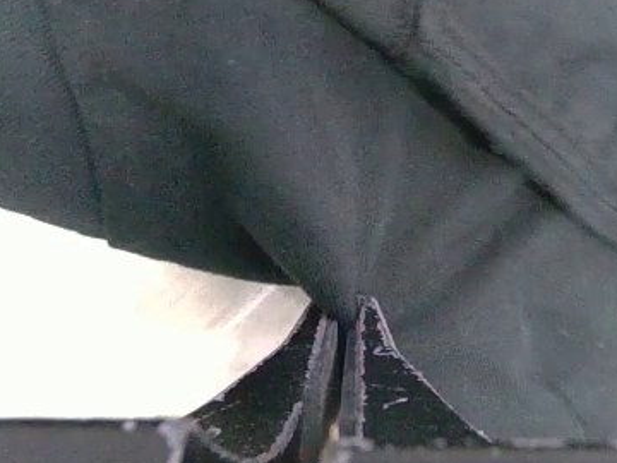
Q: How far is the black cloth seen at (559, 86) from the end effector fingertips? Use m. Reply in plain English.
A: Measured from the fingertips, the black cloth seen at (559, 86) is 0.075 meters away.
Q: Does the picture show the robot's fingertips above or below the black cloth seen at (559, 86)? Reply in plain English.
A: In the picture, the robot's fingertips are below the black cloth seen at (559, 86).
